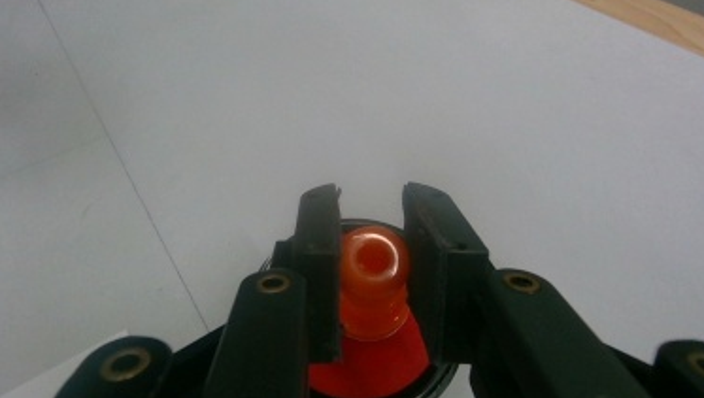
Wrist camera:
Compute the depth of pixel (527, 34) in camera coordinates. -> about 25.5 cm
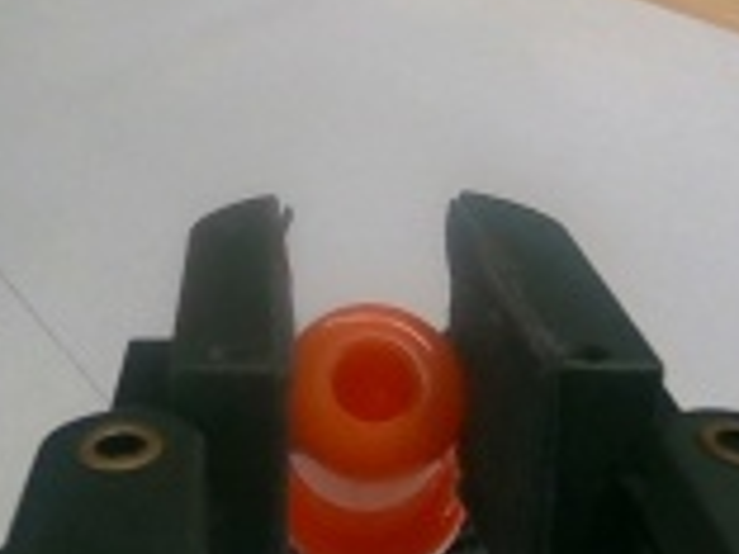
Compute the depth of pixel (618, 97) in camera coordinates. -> about 39.3 cm
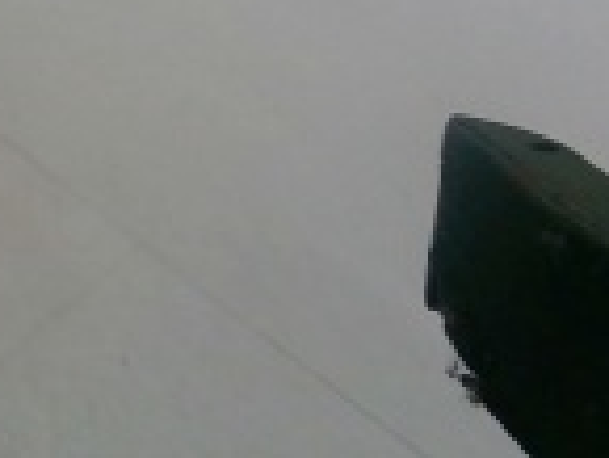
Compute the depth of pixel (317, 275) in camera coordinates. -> about 21.9 cm
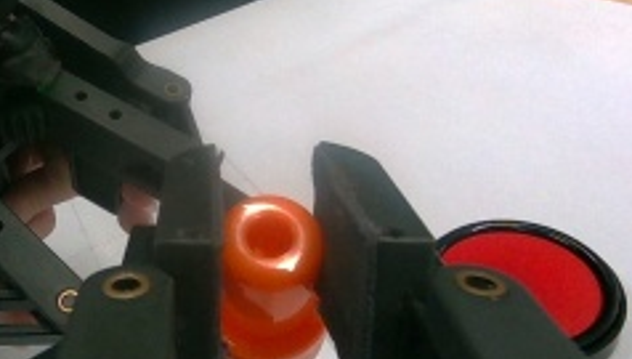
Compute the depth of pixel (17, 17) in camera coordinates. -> about 13.6 cm
